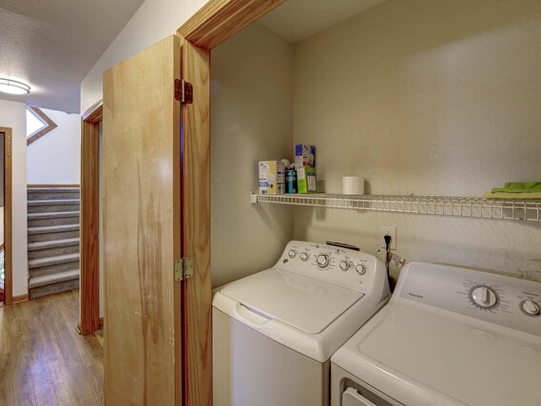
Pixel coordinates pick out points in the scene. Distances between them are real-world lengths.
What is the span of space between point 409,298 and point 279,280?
586mm

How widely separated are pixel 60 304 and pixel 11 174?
1.55m

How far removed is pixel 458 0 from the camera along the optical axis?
46.0 inches

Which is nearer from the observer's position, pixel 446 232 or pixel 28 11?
pixel 446 232

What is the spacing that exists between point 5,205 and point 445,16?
411 cm

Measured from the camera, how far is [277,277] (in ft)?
4.61

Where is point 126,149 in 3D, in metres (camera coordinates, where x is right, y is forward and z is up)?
(-0.67, 1.22, 0.25)

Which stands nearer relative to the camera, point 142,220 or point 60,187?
point 142,220

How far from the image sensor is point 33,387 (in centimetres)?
174

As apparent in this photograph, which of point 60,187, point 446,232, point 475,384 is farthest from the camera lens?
point 60,187

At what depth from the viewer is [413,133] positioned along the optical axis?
1.30 m

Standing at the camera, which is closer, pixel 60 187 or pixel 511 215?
pixel 511 215

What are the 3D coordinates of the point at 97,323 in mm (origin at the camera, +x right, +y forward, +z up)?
(-1589, 2405, -1107)

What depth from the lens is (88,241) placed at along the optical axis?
235 centimetres

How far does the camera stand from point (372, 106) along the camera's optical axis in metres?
1.44

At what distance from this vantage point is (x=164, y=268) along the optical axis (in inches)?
41.3

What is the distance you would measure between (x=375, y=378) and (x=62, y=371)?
229cm

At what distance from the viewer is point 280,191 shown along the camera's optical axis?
1.45 meters

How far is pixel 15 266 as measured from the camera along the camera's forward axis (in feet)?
9.63

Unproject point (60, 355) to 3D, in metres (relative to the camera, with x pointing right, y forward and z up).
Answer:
(-1.68, 2.09, -1.21)

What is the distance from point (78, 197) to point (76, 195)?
74 millimetres

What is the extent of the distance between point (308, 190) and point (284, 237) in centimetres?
40

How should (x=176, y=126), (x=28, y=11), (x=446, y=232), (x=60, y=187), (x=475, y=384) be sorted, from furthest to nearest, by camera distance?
(x=60, y=187) > (x=28, y=11) > (x=446, y=232) > (x=176, y=126) > (x=475, y=384)
